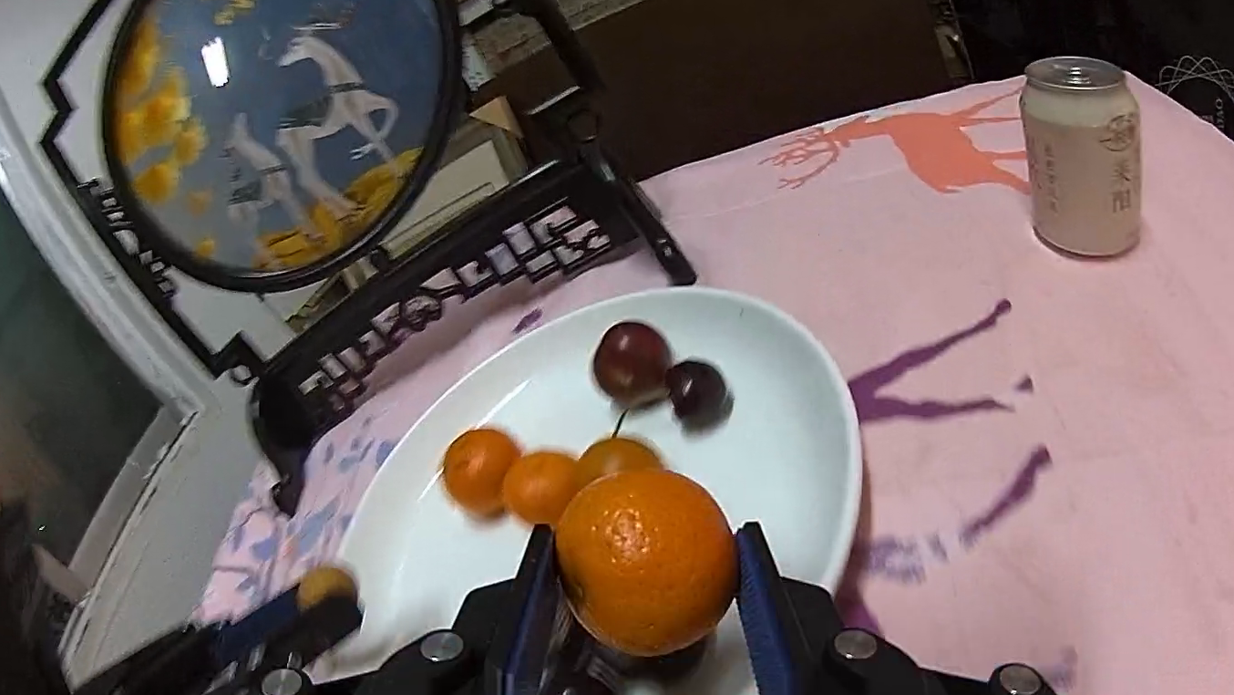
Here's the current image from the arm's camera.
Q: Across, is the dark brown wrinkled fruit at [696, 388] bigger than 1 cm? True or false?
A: True.
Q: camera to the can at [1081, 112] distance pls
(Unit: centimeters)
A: Estimated at 16.6 cm.
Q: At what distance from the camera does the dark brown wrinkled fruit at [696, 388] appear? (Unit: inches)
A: Roughly 9.3 in.
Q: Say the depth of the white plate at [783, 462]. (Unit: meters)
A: Roughly 0.210 m.
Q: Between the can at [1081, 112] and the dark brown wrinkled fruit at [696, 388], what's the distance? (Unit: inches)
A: Roughly 8.6 in in a straight line.
